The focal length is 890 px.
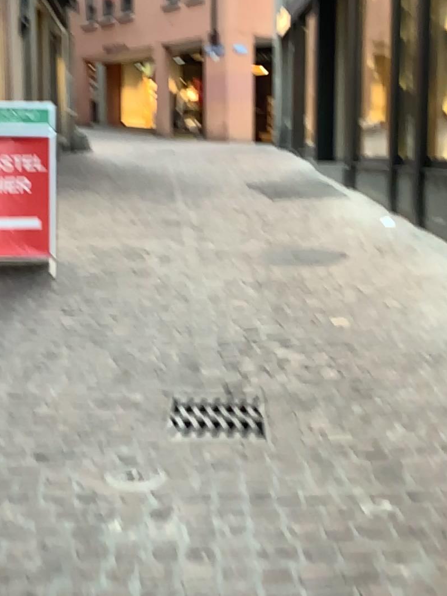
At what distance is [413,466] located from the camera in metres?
2.94

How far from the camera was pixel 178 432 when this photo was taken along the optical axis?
3.24 meters

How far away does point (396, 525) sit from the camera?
8.43 feet

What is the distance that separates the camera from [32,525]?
8.33 feet

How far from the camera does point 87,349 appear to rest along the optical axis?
420 centimetres

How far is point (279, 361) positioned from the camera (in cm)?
407

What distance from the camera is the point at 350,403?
3519 millimetres

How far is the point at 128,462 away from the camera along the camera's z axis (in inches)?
117

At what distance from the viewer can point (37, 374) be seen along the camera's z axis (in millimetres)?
3819
